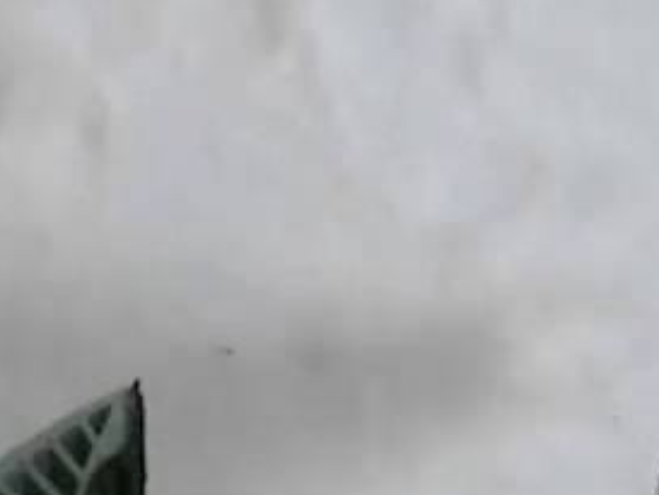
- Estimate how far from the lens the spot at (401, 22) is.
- Roughly 15.2 cm.
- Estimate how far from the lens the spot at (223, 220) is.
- Roughly 15.5 cm.
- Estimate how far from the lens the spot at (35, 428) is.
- Roughly 15.7 cm.
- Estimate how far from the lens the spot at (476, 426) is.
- Roughly 15.2 cm.
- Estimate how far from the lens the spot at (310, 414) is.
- Roughly 15.4 cm.
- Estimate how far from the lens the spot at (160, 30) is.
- Roughly 15.6 cm.
